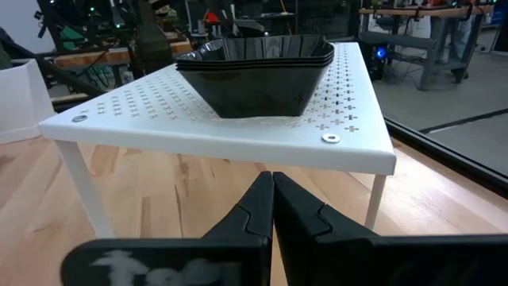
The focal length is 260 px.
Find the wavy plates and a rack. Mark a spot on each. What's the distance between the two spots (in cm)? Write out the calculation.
Wavy plates: at (254, 71), depth ≈ 13.4 cm
Rack: at (144, 111), depth ≈ 18.9 cm
Offset in the image plane ≈ 8.2 cm
Depth offset = 18.9 - 13.4 = 5.5 cm
Distance = √(offset in the image plane² + depth offset²) = √(8.2² + 5.5²) = 9.9 cm
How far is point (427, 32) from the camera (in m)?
3.121
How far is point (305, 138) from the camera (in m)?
0.137
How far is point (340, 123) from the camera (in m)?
0.151
